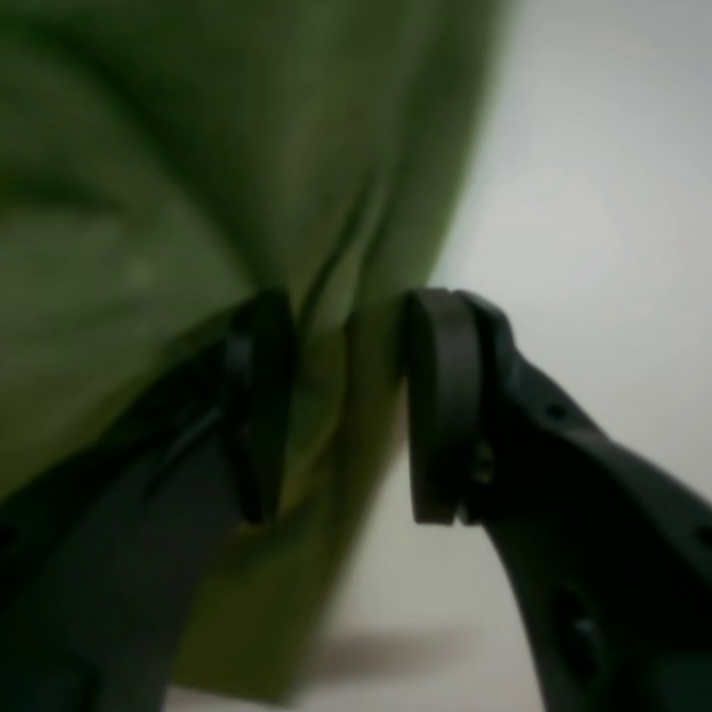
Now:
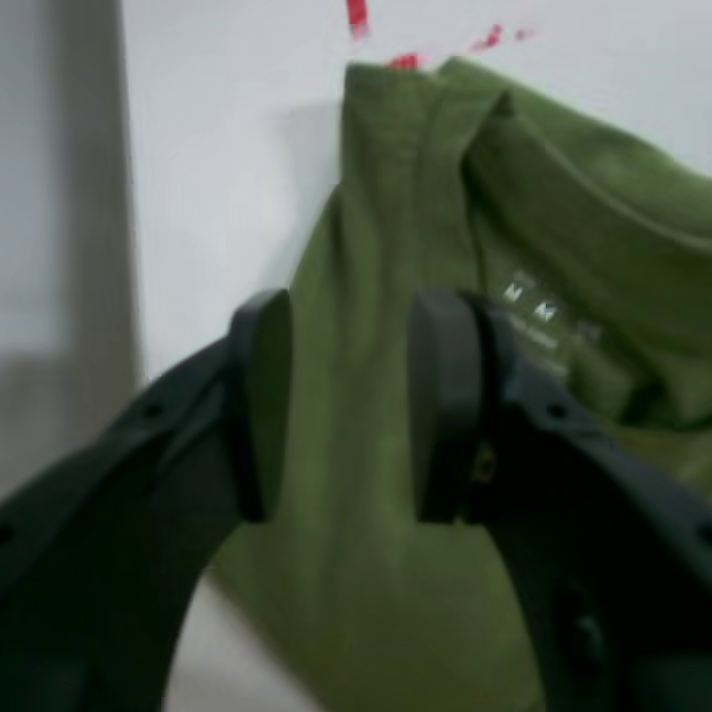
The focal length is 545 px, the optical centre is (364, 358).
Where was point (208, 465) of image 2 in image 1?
on the gripper
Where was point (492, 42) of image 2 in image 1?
out of view
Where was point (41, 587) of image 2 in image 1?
on the gripper
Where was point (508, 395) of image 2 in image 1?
on the gripper
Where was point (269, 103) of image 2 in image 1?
out of view
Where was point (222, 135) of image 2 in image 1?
out of view
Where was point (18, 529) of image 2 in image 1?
on the gripper
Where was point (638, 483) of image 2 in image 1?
on the gripper
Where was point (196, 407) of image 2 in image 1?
on the gripper
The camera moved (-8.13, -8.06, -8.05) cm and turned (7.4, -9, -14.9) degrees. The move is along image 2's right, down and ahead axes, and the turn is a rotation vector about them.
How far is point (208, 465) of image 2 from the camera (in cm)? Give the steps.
Match in image 1: it moves with the camera, so can't triangulate
Estimated depth ≈ 8.6 cm
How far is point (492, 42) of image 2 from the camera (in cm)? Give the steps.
Match in image 1: out of view, so can't triangulate
Estimated depth ≈ 22.8 cm
